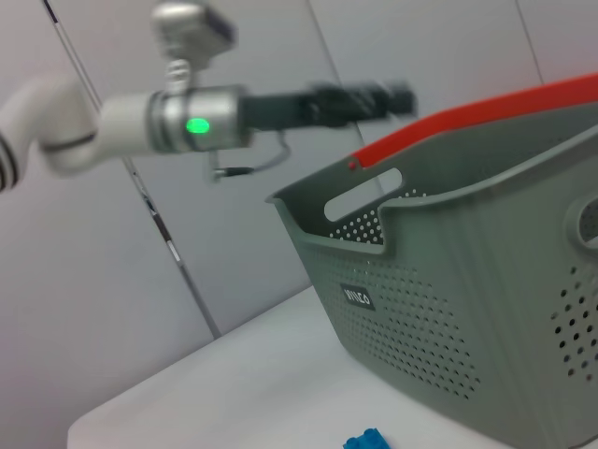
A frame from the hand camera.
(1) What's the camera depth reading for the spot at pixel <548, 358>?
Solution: 14 in
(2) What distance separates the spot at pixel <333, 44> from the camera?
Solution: 35 in
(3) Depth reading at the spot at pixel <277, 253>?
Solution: 36 in
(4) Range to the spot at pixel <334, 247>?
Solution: 18 in
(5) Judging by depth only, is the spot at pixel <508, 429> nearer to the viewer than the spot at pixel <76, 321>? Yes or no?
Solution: Yes
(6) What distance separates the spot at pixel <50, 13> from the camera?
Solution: 30 in
